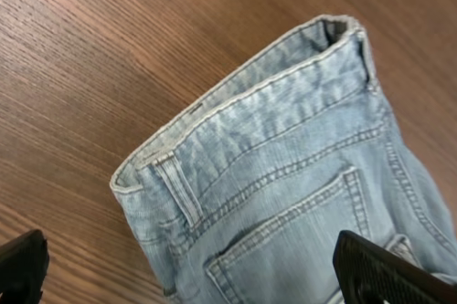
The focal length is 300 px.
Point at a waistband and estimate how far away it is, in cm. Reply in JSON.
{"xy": [319, 54], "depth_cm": 20.9}
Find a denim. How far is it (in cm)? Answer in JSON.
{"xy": [281, 166], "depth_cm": 21.7}
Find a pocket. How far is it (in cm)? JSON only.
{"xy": [272, 268], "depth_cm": 22.5}
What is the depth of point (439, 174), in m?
0.281
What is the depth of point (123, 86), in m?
0.201
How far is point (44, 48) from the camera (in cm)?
18.6
